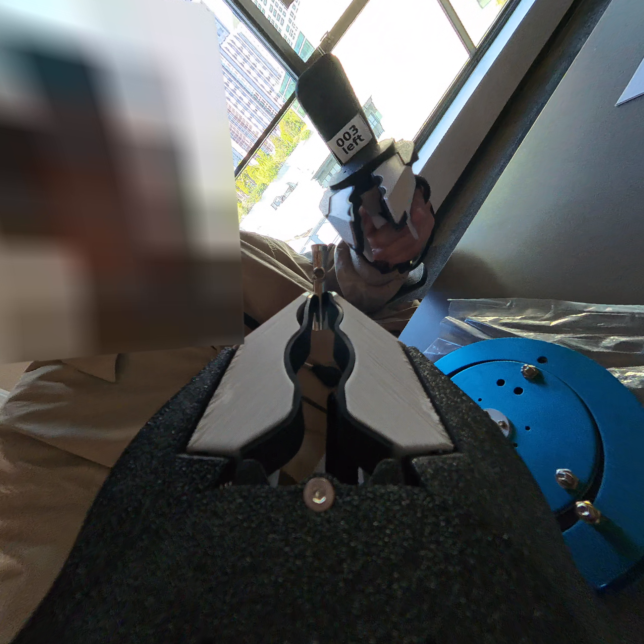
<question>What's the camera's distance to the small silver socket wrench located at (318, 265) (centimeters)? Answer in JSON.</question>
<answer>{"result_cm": 14.2}</answer>
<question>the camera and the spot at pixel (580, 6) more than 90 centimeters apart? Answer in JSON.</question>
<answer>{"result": true}</answer>
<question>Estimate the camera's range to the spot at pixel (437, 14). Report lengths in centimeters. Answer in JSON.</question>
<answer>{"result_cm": 201.1}</answer>
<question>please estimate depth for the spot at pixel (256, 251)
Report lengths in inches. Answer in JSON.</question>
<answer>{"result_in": 17.2}</answer>
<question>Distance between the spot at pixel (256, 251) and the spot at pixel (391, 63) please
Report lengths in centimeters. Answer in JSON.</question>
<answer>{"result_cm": 246.4}</answer>
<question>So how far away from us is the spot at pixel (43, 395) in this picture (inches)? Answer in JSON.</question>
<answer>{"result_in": 10.6}</answer>
